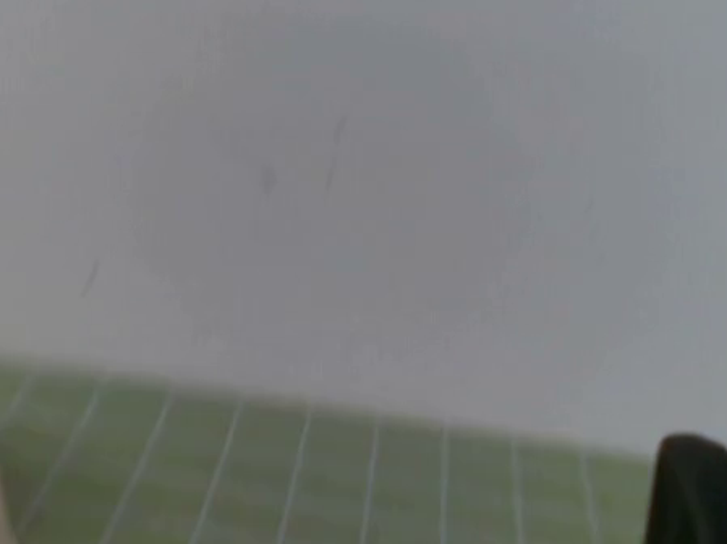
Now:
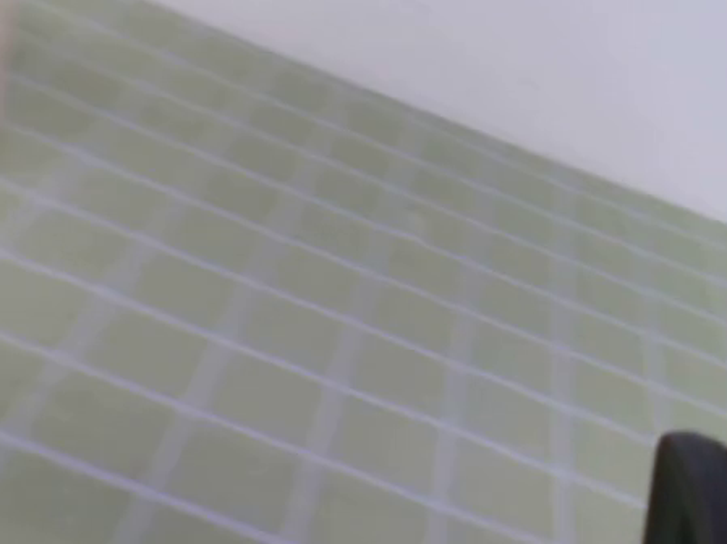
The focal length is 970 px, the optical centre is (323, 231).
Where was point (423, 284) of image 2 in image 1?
out of view
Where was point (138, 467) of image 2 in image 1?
out of view
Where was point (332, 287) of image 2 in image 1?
out of view
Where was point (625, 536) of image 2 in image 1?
out of view
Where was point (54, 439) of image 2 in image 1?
out of view
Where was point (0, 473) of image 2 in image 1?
out of view
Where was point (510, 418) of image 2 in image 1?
out of view
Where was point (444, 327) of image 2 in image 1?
out of view
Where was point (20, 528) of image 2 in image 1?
out of view
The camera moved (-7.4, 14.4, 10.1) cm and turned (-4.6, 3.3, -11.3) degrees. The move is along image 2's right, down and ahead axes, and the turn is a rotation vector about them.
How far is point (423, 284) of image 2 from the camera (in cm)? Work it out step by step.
Match in image 1: out of view, so can't triangulate
Depth ≈ 44.6 cm
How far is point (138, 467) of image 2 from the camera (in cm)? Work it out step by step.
Match in image 1: out of view, so can't triangulate
Depth ≈ 30.7 cm
